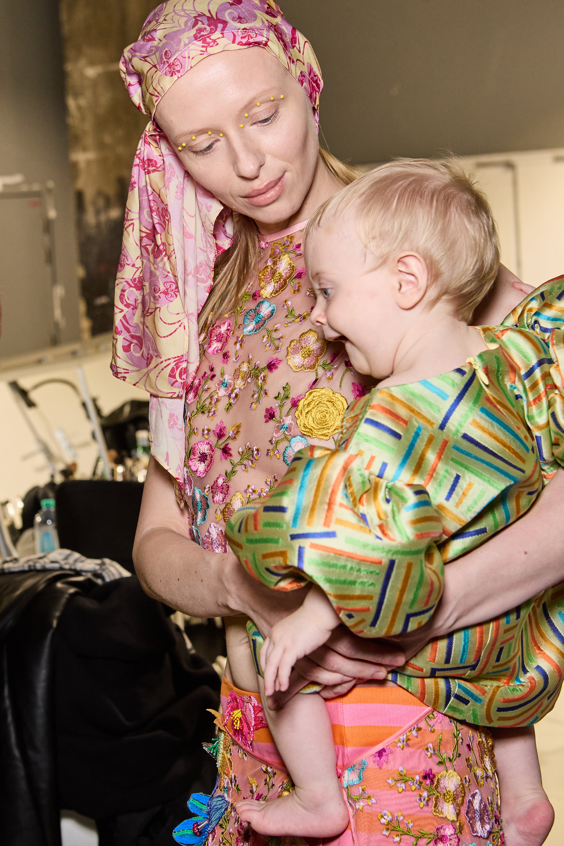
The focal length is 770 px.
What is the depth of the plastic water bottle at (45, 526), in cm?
366.2
